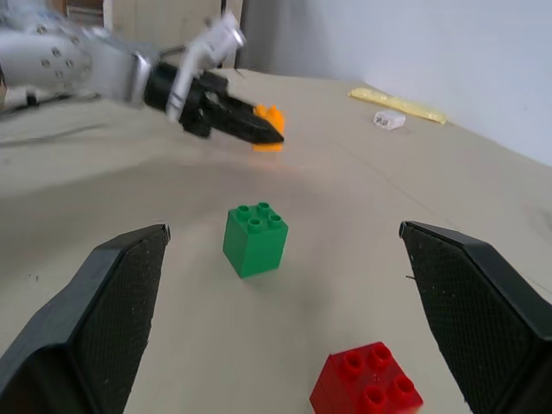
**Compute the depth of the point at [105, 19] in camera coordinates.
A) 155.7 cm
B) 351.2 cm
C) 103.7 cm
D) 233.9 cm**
C) 103.7 cm

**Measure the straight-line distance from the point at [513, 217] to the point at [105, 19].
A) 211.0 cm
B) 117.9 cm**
B) 117.9 cm

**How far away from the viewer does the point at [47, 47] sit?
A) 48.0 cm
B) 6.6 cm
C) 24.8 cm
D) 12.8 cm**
C) 24.8 cm

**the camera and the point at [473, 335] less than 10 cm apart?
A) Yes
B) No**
A) Yes

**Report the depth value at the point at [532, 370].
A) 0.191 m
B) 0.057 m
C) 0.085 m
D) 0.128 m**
B) 0.057 m

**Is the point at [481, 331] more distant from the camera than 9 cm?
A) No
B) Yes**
A) No

